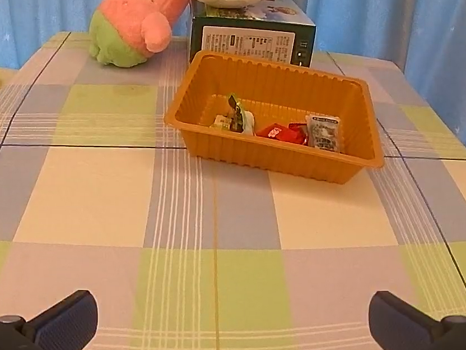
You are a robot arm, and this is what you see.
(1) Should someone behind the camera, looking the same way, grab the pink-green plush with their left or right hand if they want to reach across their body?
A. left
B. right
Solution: B
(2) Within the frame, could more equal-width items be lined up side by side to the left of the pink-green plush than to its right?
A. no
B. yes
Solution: A
